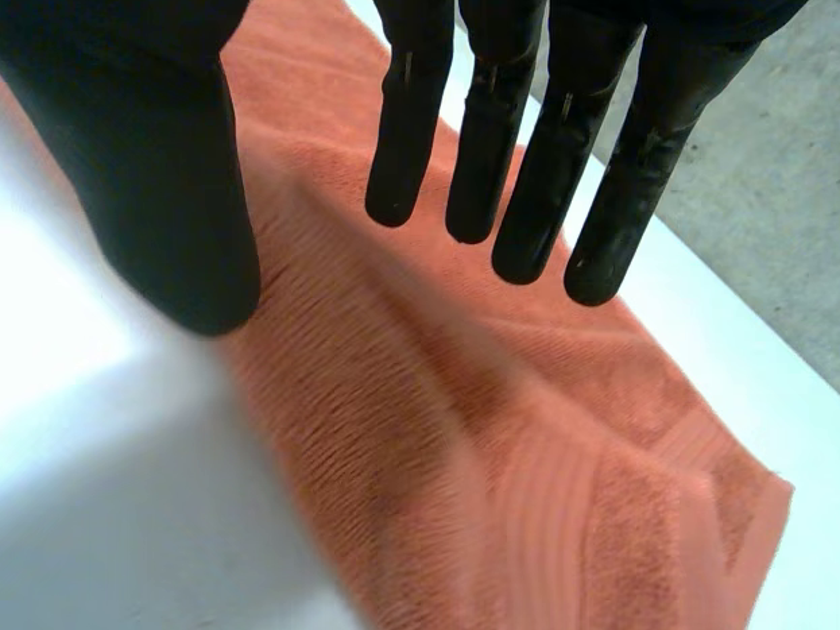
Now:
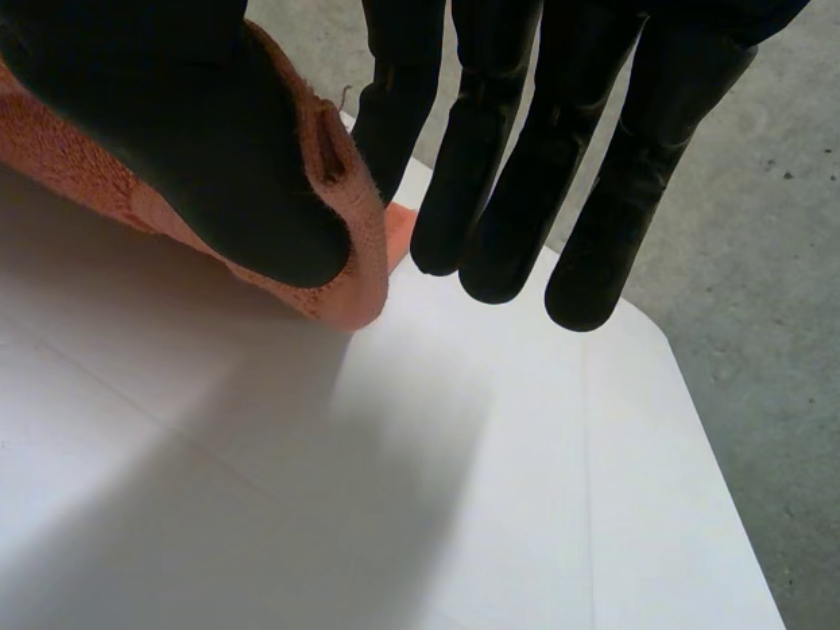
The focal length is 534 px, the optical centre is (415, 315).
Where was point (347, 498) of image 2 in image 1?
out of view
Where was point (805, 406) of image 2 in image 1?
out of view
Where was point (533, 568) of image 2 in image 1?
out of view
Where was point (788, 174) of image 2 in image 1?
out of view
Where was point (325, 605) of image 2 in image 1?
out of view
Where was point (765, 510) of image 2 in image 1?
out of view
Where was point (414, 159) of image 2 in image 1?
[685, 246]
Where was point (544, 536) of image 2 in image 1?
out of view
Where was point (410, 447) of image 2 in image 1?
out of view
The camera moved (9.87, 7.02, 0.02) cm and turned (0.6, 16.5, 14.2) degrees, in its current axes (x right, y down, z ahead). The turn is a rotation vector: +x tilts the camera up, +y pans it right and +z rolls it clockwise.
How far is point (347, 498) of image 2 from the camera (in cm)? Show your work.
Same point in image 1: out of view, so can't triangulate
Depth ~ 18.1 cm
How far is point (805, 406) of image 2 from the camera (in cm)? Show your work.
Same point in image 1: out of view, so can't triangulate
Depth ~ 64.5 cm
